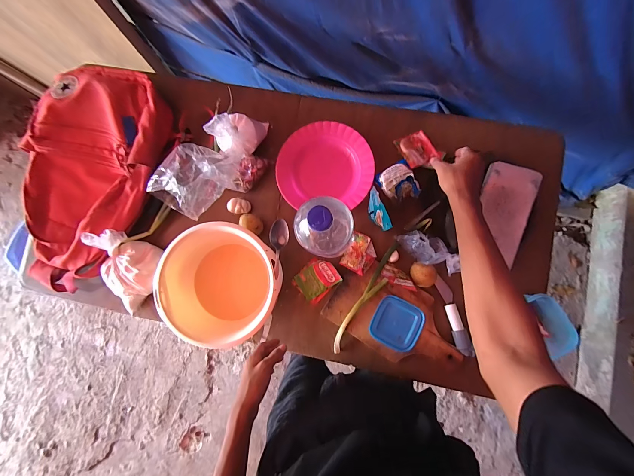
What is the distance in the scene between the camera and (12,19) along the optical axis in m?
0.94

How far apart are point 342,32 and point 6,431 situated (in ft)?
7.53

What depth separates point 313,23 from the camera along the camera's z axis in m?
0.73

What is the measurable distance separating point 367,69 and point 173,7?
58.9cm

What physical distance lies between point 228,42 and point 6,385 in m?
1.98

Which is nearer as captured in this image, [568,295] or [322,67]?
[322,67]

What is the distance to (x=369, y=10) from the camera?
2.182 ft

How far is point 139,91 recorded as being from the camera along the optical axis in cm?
67.3

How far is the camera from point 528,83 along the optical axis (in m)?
0.80

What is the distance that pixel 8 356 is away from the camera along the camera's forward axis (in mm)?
1436

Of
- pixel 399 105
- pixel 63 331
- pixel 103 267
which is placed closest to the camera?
pixel 103 267

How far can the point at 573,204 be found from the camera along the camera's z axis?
1340 mm

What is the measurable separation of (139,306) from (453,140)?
82.9 centimetres

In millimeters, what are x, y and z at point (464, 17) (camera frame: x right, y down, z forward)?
(341, -508, 649)

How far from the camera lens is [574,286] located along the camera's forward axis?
1326 mm

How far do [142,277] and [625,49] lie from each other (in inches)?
46.93

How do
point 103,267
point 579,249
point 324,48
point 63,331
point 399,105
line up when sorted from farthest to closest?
point 63,331, point 579,249, point 399,105, point 324,48, point 103,267

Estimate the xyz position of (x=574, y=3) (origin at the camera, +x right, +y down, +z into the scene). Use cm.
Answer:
(53.7, -49.0, 58.8)

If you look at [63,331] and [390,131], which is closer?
[390,131]

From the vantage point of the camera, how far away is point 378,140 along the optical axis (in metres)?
0.66

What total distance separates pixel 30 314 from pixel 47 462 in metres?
0.73

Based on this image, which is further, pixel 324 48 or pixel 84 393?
pixel 84 393

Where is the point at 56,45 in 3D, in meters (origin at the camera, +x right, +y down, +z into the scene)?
(-0.945, -0.698, 1.022)
